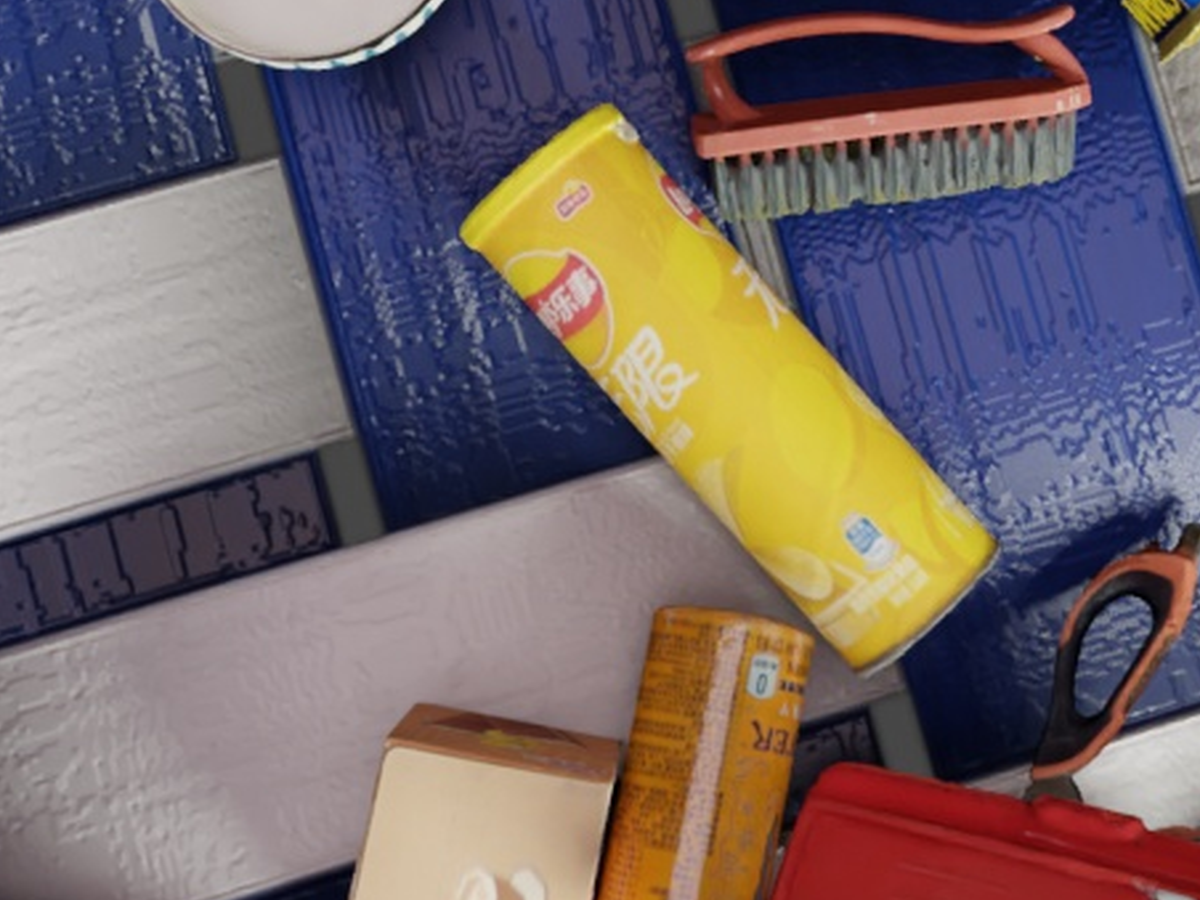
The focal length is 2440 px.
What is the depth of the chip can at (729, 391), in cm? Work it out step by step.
Opposite edges: (527, 160), (941, 618)
True span across the line of sight ≈ 21.9 cm
Span in pixels = √((941 − 527)² + (618 − 160)²) = 617 px
Depth = focal length × true span / span in pixels = 2440 × 21.9 / 617 = 86.6 cm
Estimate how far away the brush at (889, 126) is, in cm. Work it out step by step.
Opposite edges: (692, 139), (1090, 81)
True span across the line of sight ≈ 14.6 cm
Span in pixels = √((1090 − 692)² + (139 − 81)²) = 402 px
Depth = focal length × true span / span in pixels = 2440 × 14.6 / 402 = 88.6 cm
